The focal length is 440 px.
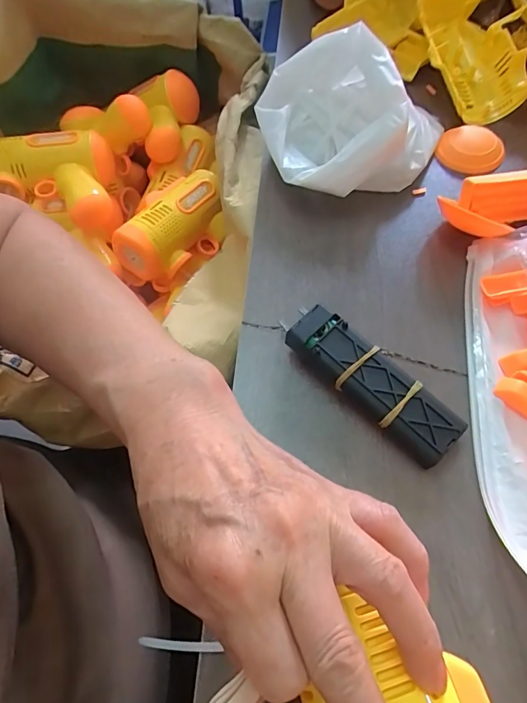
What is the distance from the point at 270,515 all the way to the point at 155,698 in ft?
0.652

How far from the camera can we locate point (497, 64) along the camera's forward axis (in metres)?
0.378

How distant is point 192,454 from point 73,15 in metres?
0.527

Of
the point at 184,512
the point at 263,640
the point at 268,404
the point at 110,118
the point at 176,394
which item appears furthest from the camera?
the point at 110,118

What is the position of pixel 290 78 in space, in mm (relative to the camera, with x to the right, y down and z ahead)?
(22, -217, 348)

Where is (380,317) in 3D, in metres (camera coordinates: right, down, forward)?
(0.079, -0.023, 0.293)

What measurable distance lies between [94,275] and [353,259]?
0.176 metres

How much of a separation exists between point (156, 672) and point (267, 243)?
0.950 ft

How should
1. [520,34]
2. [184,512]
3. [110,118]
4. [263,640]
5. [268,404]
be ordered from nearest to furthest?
[263,640]
[184,512]
[268,404]
[520,34]
[110,118]

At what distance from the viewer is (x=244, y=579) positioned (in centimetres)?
13.5

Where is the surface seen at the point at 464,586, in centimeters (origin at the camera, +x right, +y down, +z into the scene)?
(9.9, 11.6, 21.5)

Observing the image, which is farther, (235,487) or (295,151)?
(295,151)

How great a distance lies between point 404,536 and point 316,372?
0.121 metres

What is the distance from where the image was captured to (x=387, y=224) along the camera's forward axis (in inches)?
13.07

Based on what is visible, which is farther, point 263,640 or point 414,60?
point 414,60

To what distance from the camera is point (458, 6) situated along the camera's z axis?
0.395 meters

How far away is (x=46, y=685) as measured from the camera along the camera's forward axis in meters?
0.209

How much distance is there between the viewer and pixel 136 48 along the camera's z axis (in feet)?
1.624

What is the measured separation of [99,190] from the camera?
442mm

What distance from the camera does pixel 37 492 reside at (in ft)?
0.861

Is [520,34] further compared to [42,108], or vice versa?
[42,108]

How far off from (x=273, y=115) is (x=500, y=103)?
8.06 inches

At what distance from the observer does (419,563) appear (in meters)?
0.166
